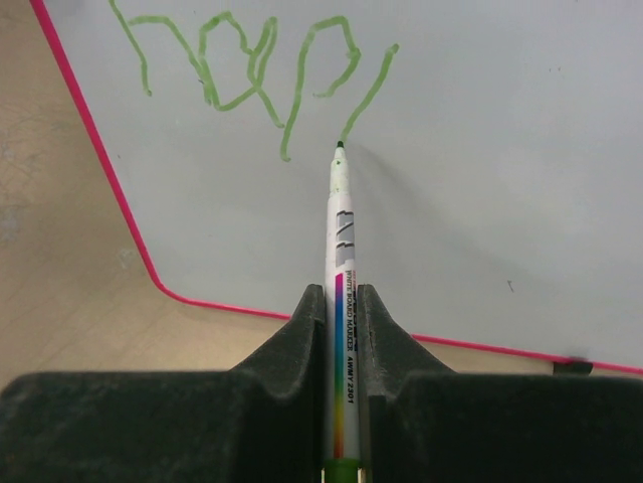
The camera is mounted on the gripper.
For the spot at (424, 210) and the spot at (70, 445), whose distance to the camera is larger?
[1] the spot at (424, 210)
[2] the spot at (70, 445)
[1] the spot at (424, 210)
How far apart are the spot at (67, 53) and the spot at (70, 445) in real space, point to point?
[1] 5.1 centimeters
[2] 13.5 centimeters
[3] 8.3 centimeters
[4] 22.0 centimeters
[4] 22.0 centimeters
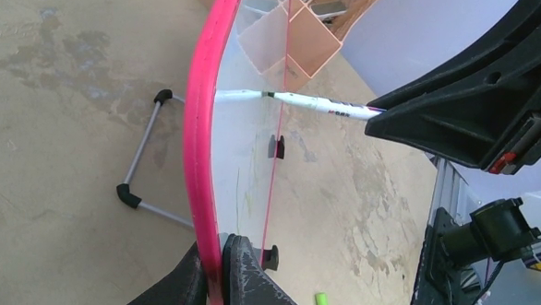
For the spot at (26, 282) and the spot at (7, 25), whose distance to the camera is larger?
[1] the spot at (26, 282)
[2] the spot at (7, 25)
[2] the spot at (7, 25)
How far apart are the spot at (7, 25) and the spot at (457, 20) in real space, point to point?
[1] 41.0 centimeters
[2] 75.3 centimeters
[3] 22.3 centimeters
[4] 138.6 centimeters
[2] 75.3 centimeters
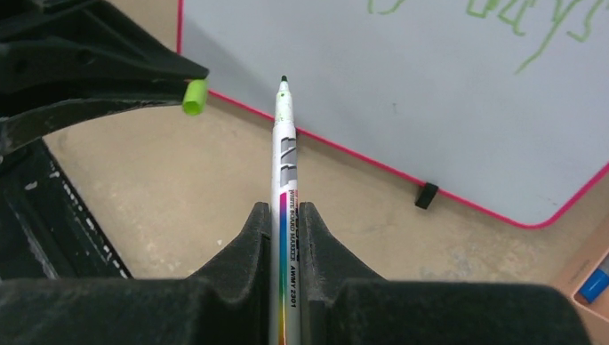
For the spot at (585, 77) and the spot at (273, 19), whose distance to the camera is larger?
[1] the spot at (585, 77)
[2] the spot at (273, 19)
[2] the spot at (273, 19)
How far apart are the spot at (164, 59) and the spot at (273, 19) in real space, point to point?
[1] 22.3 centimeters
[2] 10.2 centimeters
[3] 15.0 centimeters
[3] 15.0 centimeters
